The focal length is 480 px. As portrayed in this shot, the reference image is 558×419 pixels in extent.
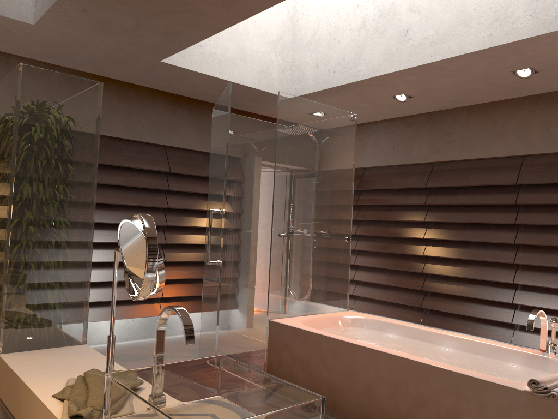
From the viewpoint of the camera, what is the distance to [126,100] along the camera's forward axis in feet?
16.1

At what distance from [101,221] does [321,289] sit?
2.24 metres

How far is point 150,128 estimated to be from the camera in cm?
507

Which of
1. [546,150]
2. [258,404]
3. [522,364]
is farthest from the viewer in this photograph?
[546,150]

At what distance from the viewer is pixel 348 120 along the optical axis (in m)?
4.14

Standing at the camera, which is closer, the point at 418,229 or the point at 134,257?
the point at 134,257

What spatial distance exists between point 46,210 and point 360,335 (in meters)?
2.38

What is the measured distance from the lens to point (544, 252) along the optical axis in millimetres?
4462

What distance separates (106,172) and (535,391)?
4028 millimetres

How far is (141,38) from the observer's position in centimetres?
351

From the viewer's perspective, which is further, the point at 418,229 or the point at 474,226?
the point at 418,229

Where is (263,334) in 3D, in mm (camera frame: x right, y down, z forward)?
(-150, 1210, 4676)

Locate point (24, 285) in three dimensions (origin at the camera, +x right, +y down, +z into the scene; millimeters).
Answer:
(-1066, 318, 2023)

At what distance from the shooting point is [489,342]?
3.14m

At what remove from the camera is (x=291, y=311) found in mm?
3716

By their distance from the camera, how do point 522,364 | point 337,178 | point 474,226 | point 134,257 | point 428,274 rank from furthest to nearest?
point 428,274 > point 474,226 > point 337,178 > point 522,364 > point 134,257

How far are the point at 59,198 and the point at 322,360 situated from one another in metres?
1.90

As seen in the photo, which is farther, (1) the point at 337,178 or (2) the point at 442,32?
(1) the point at 337,178

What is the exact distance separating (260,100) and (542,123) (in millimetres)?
2746

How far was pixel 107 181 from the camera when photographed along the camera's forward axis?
4.70 m

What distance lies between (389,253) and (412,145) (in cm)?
130

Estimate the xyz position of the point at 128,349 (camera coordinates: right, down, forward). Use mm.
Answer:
(-1379, 1279, 4422)

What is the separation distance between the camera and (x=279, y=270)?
3.64 meters
